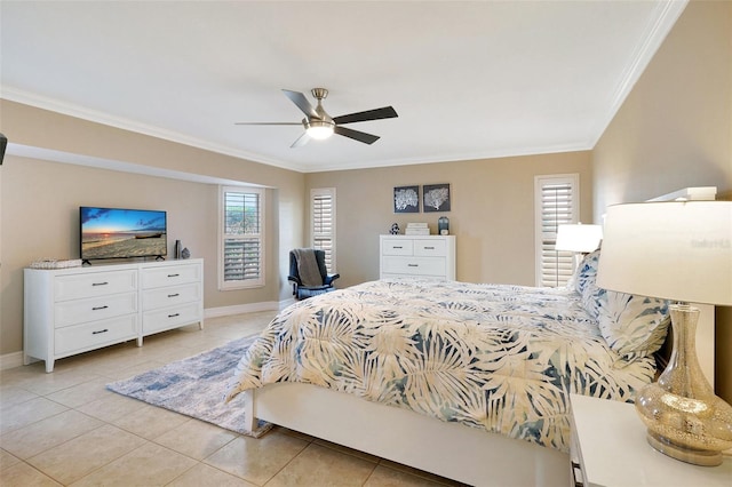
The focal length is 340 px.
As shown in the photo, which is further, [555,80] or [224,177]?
[224,177]

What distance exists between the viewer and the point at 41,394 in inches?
109

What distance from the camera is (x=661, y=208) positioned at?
93 cm

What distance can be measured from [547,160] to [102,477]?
17.7 ft

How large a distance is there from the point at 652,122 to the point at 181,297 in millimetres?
5001

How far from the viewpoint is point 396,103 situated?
318cm

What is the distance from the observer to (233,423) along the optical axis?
2365mm

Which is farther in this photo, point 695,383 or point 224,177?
point 224,177

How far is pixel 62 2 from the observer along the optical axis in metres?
1.84

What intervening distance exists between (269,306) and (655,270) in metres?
5.69

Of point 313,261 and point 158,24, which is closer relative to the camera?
point 158,24

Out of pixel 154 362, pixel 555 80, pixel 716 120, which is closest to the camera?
pixel 716 120

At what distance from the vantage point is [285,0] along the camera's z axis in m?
1.81

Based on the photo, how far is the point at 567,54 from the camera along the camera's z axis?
7.63ft

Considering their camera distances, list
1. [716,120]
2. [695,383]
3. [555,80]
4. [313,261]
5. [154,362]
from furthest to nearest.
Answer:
[313,261]
[154,362]
[555,80]
[716,120]
[695,383]

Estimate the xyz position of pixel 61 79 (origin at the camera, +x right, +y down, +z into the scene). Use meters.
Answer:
(-2.43, -1.31, 2.71)

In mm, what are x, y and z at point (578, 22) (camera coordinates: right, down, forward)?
(1238, -1291, 1985)

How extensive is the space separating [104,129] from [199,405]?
2.98 m

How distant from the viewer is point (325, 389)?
204 cm

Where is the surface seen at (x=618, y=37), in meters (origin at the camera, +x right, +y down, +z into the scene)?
(1.57, -1.28, 2.11)

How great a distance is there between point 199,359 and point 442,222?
3.65 metres

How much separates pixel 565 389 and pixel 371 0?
7.00 feet

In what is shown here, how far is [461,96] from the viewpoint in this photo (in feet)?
9.87
